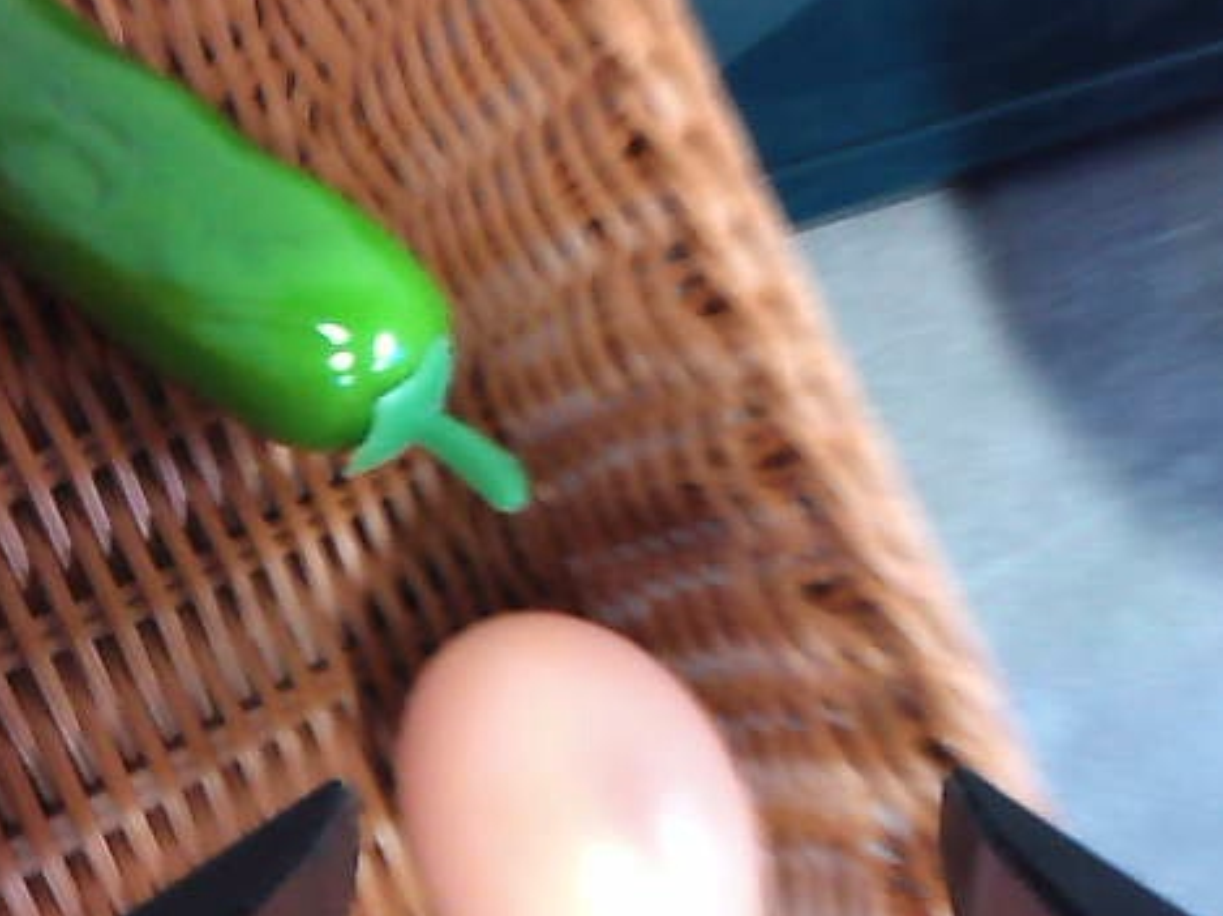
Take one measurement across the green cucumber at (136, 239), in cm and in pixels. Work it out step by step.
True size ≈ 2.9 cm
Opposite edges: (86, 311), (221, 119)
Size in pixels = √((221 − 86)² + (311 − 119)²) = 235 px
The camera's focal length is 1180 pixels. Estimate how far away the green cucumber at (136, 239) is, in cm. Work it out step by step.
Depth = focal length × true size / size in pixels = 1180 × 2.9 / 235 = 14.6 cm
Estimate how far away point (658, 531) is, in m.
0.168
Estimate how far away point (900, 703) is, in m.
0.157
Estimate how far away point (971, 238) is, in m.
0.248
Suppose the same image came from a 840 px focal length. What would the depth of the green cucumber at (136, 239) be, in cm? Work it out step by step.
Depth = focal length × true size / size in pixels = 840 × 2.9 / 235 = 10.4 cm
